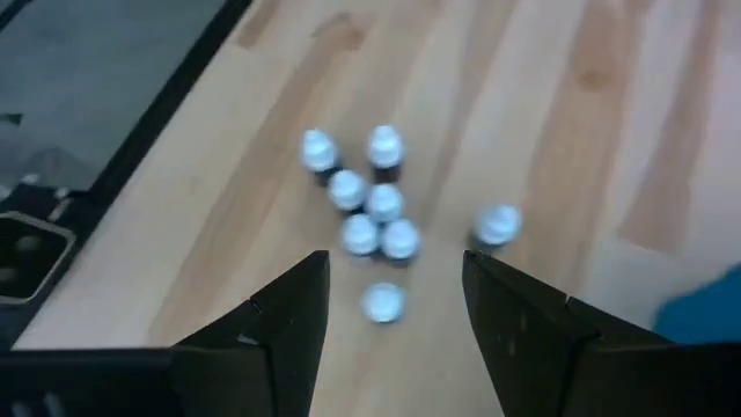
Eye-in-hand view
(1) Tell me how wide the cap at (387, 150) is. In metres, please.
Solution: 0.018 m
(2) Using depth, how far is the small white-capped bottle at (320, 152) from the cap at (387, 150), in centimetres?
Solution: 3.5 cm
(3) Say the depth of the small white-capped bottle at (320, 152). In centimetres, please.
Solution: 19.4 cm
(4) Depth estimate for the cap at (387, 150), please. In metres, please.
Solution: 0.191 m
